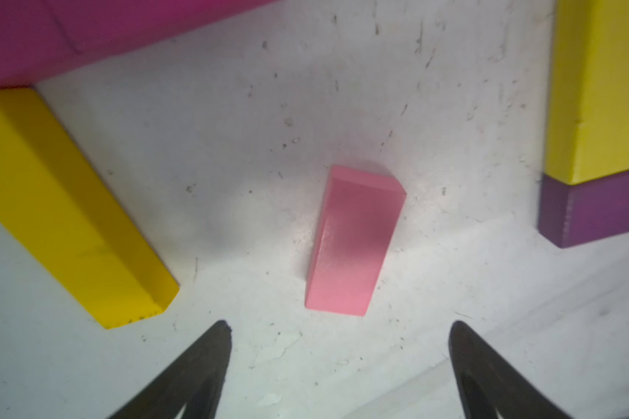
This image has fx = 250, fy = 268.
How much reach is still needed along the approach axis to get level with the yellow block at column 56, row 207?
Estimated 1.2 centimetres.
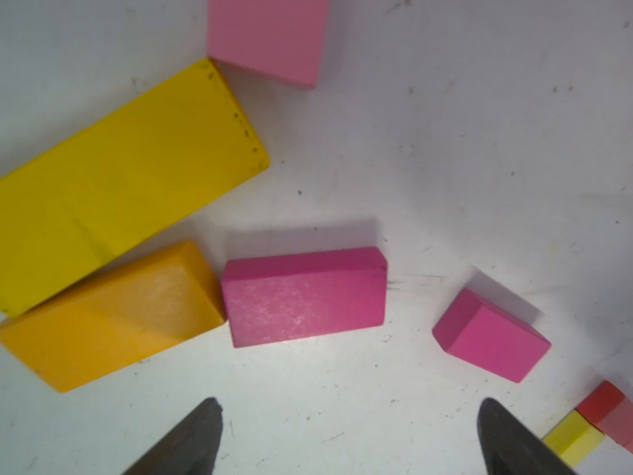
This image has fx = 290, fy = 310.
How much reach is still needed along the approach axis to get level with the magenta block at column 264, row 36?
Estimated 2.7 centimetres.
